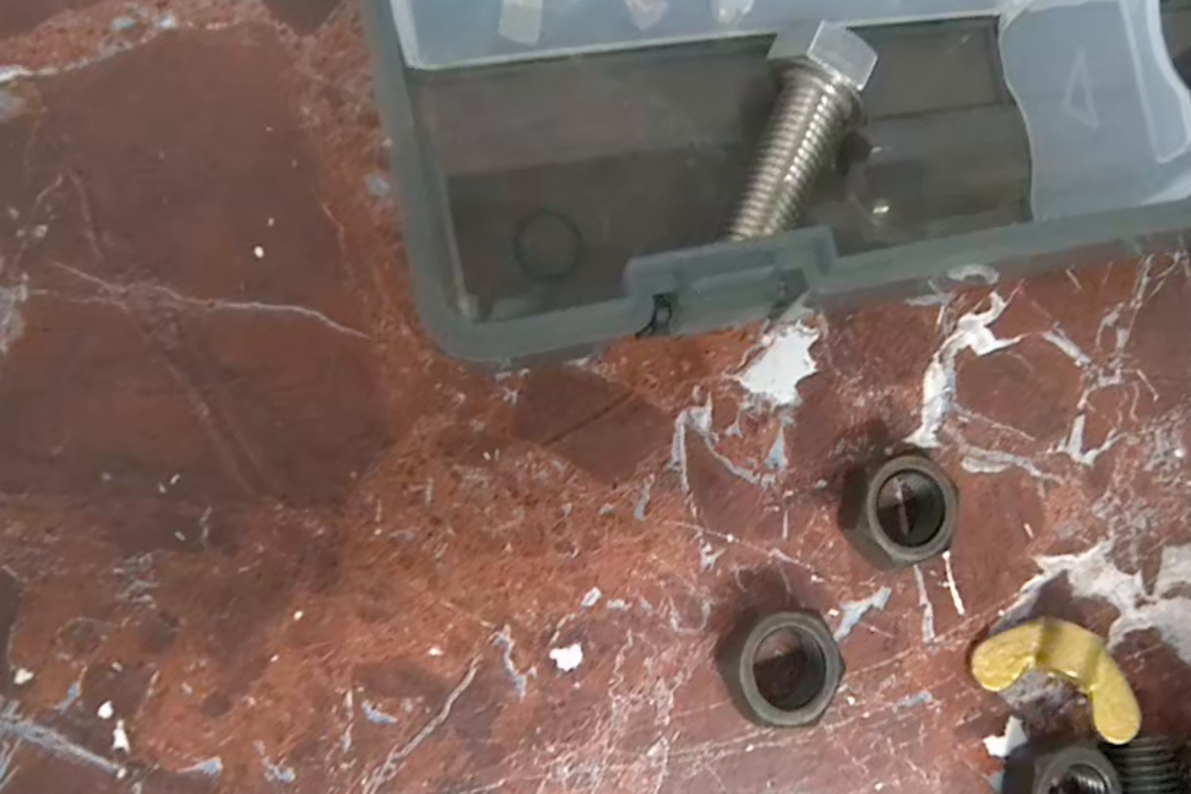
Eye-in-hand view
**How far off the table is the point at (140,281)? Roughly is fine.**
~0in

